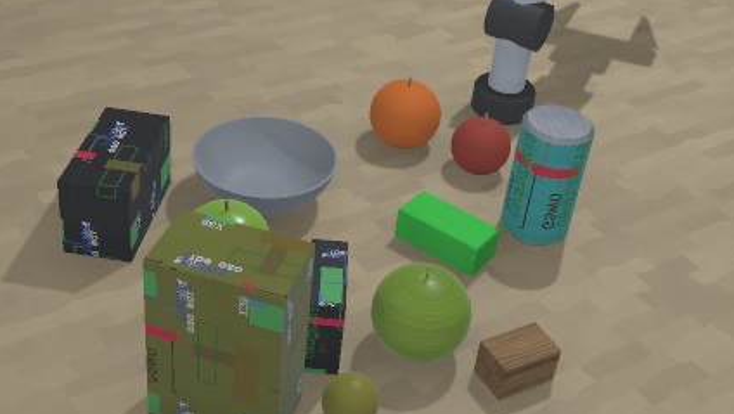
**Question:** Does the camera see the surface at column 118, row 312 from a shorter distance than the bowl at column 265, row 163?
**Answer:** Yes

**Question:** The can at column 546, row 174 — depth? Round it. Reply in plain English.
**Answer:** From the lens, the can at column 546, row 174 is about 90 centimeters away.

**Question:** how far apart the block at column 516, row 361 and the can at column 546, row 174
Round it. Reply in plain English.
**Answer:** Going straight from the block at column 516, row 361 to the can at column 546, row 174 covers 20 centimeters.

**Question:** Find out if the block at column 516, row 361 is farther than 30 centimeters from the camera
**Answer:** Yes

